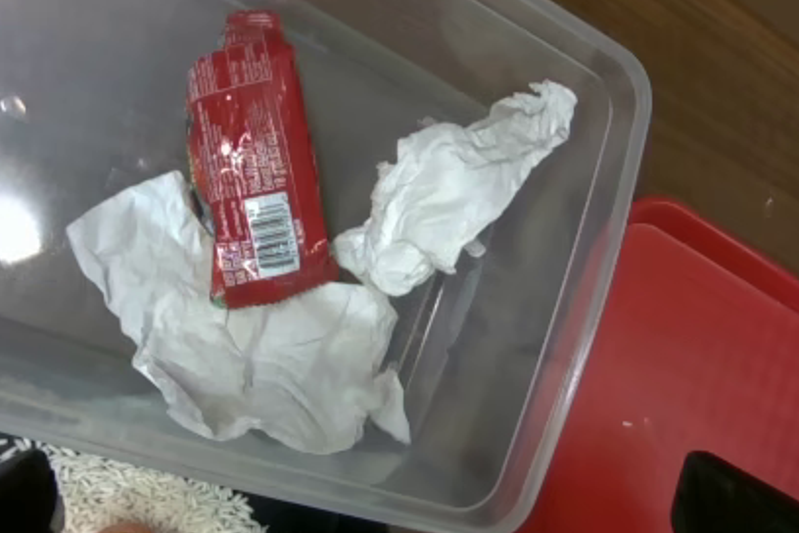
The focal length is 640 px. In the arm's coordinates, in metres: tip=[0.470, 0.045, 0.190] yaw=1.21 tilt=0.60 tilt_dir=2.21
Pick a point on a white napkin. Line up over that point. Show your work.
White napkin: at (267, 367)
Going straight down, the gripper lands at: (225, 358)
Error right in the image: about 0.018 m
Error up in the image: about -0.006 m
Image right, in the arm's axes = (cos(yaw), sin(yaw)) = (cos(1.21), sin(1.21)) = (0.353, 0.936)
Image up, in the arm's axes = (-sin(yaw), cos(yaw)) = (-0.936, 0.353)
Move = error right * image right + error up * image up = 0.018 * (0.353, 0.936) + (-0.006) * (-0.936, 0.353) = (0.012, 0.015) m
Target = tip + move = (0.470, 0.045) + (0.012, 0.015) = (0.482, 0.060) m
Distance to move = sqrt(0.012^2 + 0.015^2) = 0.019 m
Already lined up (within 0.02 m)? 0.019 < 0.02, so yes
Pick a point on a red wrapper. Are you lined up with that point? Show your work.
Red wrapper: at (249, 149)
Going straight down, the gripper lands at: (225, 358)
Error right in the image: about 0.008 m
Error up in the image: about 0.081 m
Image right, in the arm's axes = (cos(yaw), sin(yaw)) = (cos(1.21), sin(1.21)) = (0.353, 0.936)
Image up, in the arm's axes = (-sin(yaw), cos(yaw)) = (-0.936, 0.353)
Move = error right * image right + error up * image up = 0.008 * (0.353, 0.936) + 0.081 * (-0.936, 0.353) = (-0.073, 0.036) m
Target = tip + move = (0.470, 0.045) + (-0.073, 0.036) = (0.397, 0.081) m
Distance to move = sqrt((-0.073)^2 + 0.036^2) = 0.081 m
Lined up (within 0.02 m)? 0.081 >= 0.02, so no
